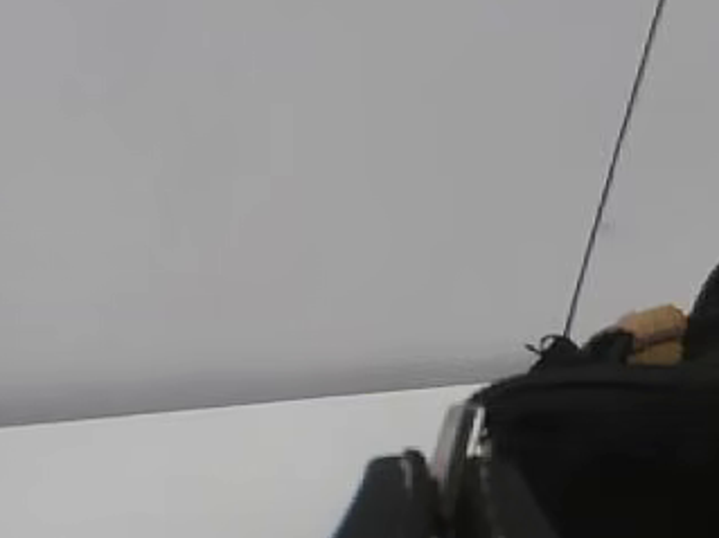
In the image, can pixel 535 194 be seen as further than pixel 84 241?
Yes

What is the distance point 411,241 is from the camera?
0.59 m

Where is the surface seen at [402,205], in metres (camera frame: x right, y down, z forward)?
(0.022, -0.033, 0.575)

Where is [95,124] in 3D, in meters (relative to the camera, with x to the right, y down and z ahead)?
(-0.116, -0.064, 0.495)

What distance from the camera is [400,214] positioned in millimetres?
577

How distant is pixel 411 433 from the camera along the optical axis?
572 mm

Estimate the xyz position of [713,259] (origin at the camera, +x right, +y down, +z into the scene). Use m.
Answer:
(0.220, -0.006, 0.680)

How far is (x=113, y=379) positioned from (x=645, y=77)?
0.32m

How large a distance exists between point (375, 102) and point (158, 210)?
116 mm

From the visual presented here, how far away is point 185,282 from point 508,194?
0.585 feet

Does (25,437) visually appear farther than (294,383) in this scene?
No

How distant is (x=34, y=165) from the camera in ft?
1.62

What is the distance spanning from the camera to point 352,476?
530 mm

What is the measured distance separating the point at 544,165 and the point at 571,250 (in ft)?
0.20

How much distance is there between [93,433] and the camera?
530 mm

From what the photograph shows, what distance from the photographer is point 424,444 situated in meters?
0.57

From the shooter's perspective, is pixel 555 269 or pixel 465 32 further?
pixel 555 269

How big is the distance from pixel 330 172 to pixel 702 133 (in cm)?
22.6

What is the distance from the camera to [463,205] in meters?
0.59

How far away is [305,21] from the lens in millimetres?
506

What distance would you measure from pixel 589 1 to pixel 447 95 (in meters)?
0.09
